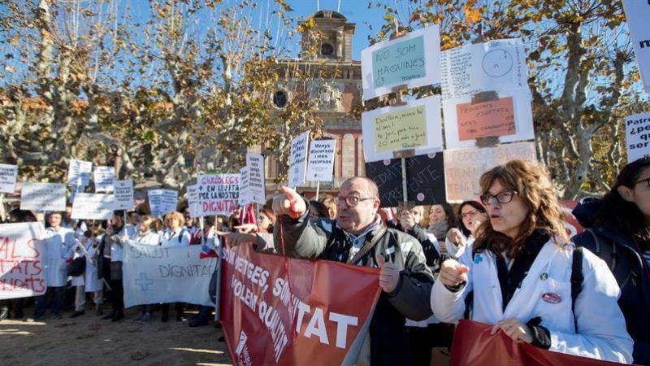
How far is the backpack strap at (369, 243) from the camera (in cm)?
261.7
